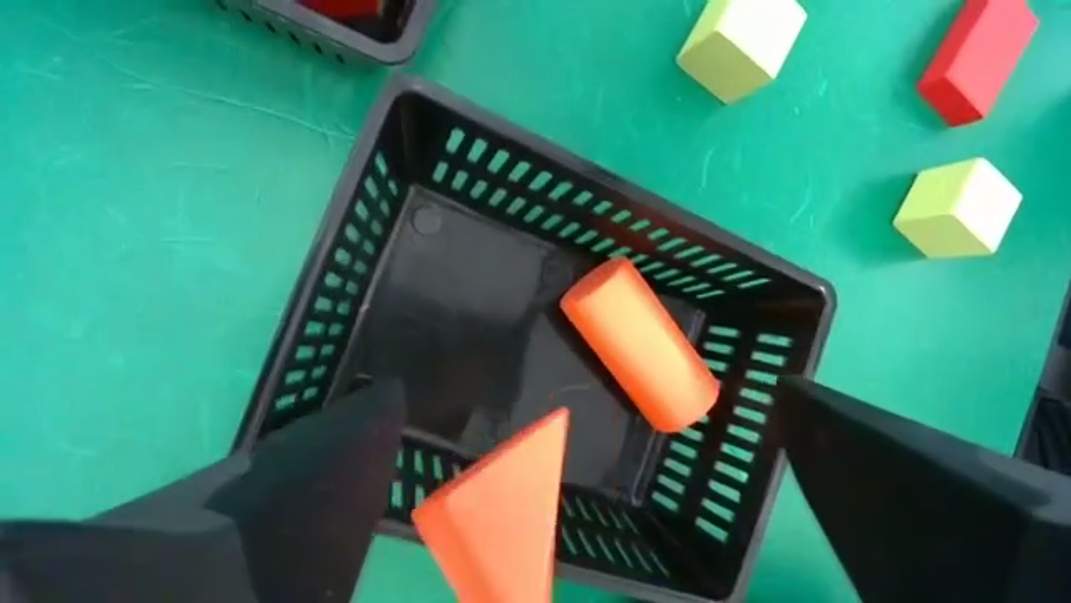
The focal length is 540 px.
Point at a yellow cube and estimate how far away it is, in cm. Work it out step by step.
Location: (961, 203)
Edge pixels: (933, 257), (984, 161)
Span in pixels = sqrt((984 - 933)^2 + (257 - 161)^2) = 109 px
Real span ≈ 5.0 cm
Depth = focal length * real span / span in pixels = 540 * 5.0 / 109 = 24.8 cm
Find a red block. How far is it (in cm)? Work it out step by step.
Location: (983, 47)
Edge pixels: (946, 39), (1010, 76)
Span in pixels = sqrt((1010 - 946)^2 + (76 - 39)^2) = 74 px
Real span ≈ 3.6 cm
Depth = focal length * real span / span in pixels = 540 * 3.6 / 74 = 26.3 cm
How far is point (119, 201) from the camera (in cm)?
18.0
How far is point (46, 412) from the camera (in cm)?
17.7
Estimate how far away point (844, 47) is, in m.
0.265
